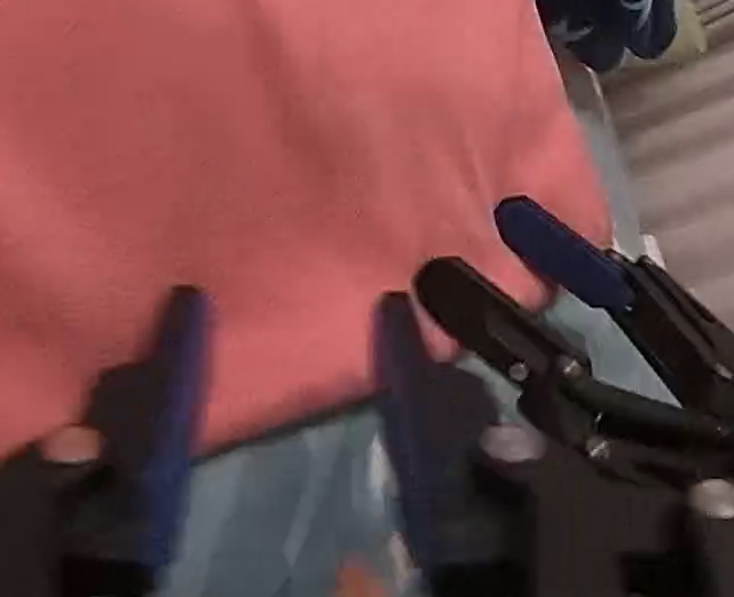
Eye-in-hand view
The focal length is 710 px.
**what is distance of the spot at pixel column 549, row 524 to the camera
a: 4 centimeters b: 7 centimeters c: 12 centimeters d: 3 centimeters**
b

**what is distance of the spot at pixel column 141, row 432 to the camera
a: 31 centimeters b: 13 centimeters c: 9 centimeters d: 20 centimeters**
c

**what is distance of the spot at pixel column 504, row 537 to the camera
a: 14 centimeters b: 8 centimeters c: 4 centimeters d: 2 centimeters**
b

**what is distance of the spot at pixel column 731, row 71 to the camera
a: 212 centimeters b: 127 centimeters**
b

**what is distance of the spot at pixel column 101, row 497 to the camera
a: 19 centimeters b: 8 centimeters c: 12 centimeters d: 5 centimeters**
b

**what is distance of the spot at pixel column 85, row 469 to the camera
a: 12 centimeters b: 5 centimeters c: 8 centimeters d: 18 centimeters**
c

